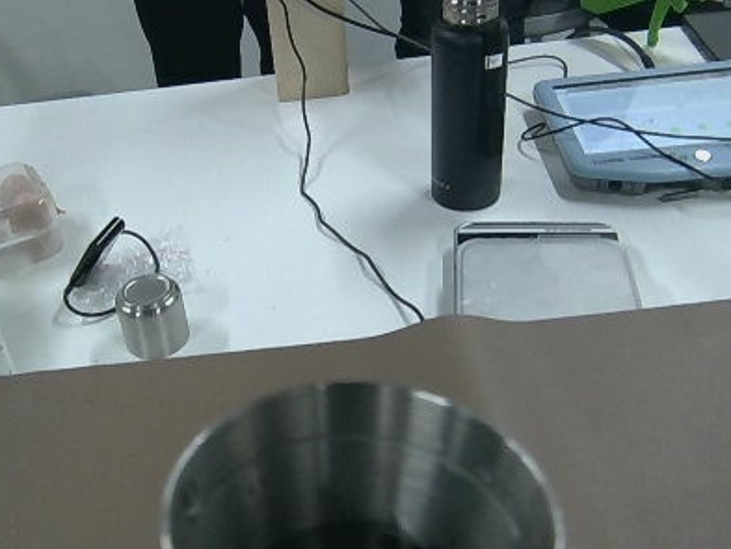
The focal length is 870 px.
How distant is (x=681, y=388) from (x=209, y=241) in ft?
1.611

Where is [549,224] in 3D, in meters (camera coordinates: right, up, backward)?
(0.168, 0.046, -0.818)

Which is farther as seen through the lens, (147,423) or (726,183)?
(726,183)

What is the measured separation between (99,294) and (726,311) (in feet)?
1.711

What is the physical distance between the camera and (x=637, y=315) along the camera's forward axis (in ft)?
1.916

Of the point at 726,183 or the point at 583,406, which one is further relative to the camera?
the point at 726,183

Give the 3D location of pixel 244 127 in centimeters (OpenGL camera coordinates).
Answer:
(-14.9, 18.2, -106.1)

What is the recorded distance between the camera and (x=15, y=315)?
0.780 metres

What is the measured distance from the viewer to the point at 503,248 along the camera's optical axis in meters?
0.773

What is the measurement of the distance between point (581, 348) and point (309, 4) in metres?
0.634

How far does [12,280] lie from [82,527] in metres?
0.433

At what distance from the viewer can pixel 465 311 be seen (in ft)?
2.305

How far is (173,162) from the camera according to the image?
998 mm

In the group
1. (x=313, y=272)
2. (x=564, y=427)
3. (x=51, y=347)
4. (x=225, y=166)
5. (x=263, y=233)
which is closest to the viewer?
(x=564, y=427)

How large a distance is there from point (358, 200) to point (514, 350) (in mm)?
392

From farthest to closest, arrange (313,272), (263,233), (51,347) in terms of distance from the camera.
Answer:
(263,233) → (313,272) → (51,347)

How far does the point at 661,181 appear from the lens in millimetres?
868

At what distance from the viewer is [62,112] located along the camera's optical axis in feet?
3.702

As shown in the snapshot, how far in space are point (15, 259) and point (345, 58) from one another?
1.579ft

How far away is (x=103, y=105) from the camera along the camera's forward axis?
1136mm

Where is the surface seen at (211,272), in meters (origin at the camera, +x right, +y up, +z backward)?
(-0.148, 0.002, -0.823)

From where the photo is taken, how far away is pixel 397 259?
2.706ft

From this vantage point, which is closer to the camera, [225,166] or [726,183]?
[726,183]
